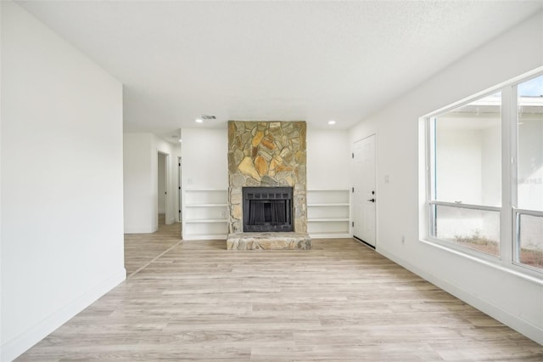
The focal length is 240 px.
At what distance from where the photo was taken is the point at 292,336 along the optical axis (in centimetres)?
187

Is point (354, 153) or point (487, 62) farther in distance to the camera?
point (354, 153)

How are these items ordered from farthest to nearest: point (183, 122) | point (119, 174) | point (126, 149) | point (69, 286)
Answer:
1. point (126, 149)
2. point (183, 122)
3. point (119, 174)
4. point (69, 286)

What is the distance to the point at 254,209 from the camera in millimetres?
4836

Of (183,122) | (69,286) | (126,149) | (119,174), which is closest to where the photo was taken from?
(69,286)

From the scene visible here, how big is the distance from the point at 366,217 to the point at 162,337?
3.91 meters

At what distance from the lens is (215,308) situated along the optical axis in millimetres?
2301

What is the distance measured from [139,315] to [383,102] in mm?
4055

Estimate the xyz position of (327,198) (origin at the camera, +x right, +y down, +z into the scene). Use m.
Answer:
(1.25, 0.39, 5.43)

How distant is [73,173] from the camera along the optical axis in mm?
2154

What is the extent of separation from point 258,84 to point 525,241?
117 inches

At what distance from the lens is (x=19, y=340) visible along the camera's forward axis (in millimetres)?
1655

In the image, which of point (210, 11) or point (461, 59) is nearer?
point (210, 11)

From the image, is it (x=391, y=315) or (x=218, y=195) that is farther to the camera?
(x=218, y=195)

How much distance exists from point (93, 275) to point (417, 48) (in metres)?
3.78

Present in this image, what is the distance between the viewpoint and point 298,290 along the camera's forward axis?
8.82 ft

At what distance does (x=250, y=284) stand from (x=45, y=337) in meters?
1.80

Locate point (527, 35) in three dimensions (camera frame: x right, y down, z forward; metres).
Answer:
(1.94, -1.10, 1.83)

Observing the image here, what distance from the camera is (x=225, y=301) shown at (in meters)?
2.44

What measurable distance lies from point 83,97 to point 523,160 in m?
3.94

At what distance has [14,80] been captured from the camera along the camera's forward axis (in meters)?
1.64

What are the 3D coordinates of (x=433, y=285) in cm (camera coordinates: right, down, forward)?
(185, 120, 276)

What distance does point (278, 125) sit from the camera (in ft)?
15.5
